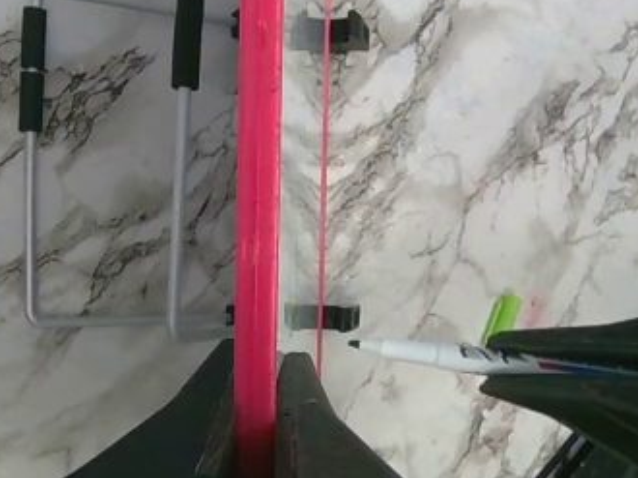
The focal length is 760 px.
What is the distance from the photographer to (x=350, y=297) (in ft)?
1.446

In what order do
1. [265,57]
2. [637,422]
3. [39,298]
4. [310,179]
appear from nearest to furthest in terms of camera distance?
[265,57] → [637,422] → [39,298] → [310,179]

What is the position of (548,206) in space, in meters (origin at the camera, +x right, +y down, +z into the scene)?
(0.156, -0.022, 0.526)

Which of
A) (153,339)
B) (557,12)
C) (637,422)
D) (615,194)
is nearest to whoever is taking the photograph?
(637,422)

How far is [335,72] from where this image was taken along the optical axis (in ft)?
1.405

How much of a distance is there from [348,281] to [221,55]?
0.475 feet

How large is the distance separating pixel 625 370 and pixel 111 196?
238mm

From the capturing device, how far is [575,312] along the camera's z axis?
0.547 meters

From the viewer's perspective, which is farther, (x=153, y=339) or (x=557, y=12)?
(x=557, y=12)

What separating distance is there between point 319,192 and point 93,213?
0.127 m

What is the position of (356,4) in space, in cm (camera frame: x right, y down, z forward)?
(2.1, -13.1, 43.3)

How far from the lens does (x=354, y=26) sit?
0.392 meters

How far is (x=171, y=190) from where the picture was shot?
1.242 ft

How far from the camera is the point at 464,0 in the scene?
477 mm

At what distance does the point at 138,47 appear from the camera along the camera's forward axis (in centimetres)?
36.6

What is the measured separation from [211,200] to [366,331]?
0.125 m

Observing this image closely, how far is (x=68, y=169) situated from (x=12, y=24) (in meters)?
0.068

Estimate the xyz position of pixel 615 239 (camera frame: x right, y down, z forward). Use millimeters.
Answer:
(219, 0, 567)

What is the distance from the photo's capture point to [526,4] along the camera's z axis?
506 millimetres

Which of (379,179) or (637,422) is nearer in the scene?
(637,422)

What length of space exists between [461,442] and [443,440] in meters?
0.016

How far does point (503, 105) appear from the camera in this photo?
49.9 centimetres

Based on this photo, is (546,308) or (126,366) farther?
(546,308)
